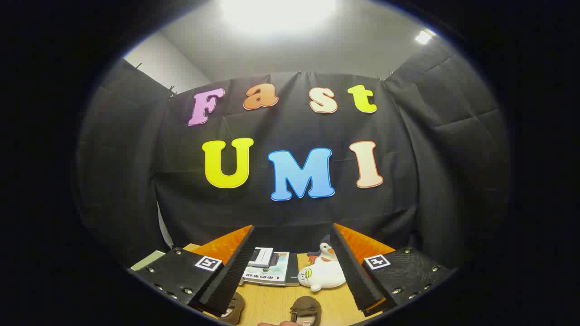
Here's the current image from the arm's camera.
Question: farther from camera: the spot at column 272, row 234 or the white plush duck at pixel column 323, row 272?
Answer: The spot at column 272, row 234

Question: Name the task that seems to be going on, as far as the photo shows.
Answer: Possibly handling tabletop objects with a gripper.

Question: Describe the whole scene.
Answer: A fisheye view shows a black cloth backdrop with colourful letters on it, under a bright ceiling light. Below it is a tabletop holding a white toy, brown shoe-like items and some other objects. Two gripper fingers with orange parts and square black-and-white markers reach in from the lower left and right.

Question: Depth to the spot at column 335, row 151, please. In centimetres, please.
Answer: 83 centimeters

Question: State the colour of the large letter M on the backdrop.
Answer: The letter M is blue.

